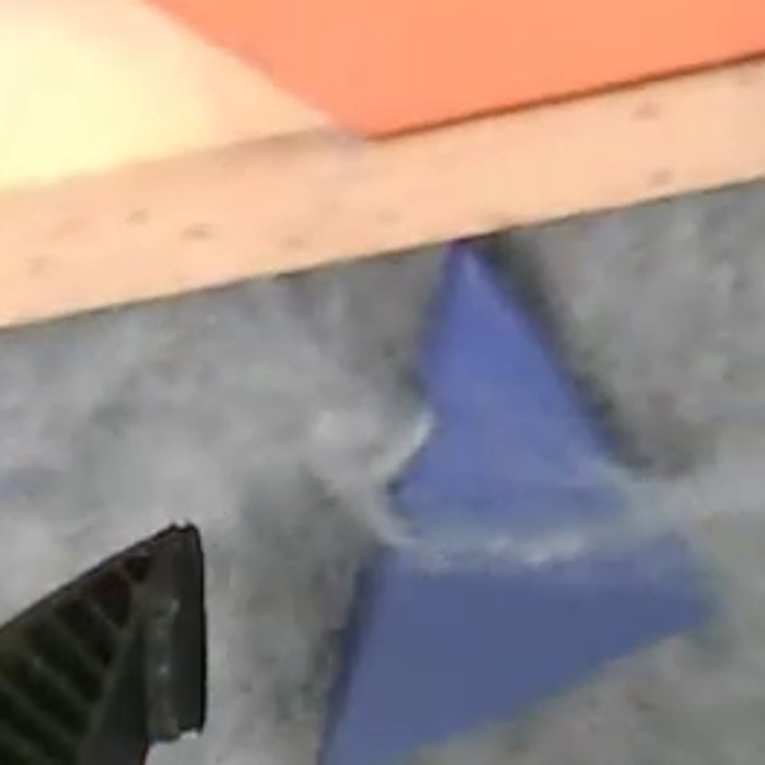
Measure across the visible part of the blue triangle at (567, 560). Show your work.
Physical size ~ 3.5 cm
Edges: (386, 511), (706, 599)
Size in pixels = sqrt((706 - 386)**2 + (599 - 511)**2) = 332 px
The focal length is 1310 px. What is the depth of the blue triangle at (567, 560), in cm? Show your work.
Distance from the camera = focal length * physical size / size in pixels = 1310 * 3.5 / 332 = 13.8 cm
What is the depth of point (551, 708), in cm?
14.8
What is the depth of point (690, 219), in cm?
12.1
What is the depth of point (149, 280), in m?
0.117
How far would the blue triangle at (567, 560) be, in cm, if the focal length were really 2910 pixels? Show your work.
Distance from the camera = focal length * physical size / size in pixels = 2910 * 3.5 / 332 = 30.7 cm
